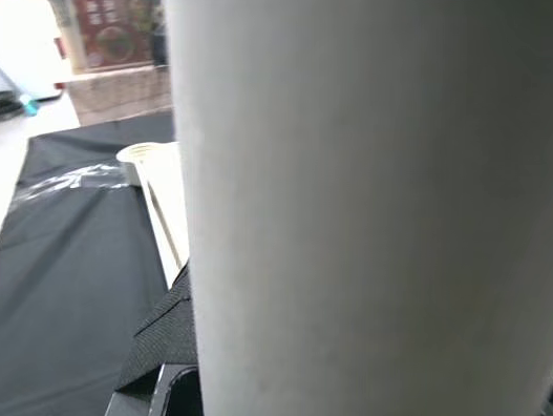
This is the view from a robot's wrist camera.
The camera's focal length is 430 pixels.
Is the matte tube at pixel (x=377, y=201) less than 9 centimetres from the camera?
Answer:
Yes
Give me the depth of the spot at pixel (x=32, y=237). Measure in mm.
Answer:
Estimated at 447 millimetres.
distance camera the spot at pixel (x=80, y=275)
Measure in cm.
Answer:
Roughly 38.8 centimetres from the viewpoint.
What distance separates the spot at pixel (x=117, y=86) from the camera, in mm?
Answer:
About 1142 millimetres.
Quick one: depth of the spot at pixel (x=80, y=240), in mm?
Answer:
It's about 437 millimetres away.
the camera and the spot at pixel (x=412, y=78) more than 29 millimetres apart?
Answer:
Yes
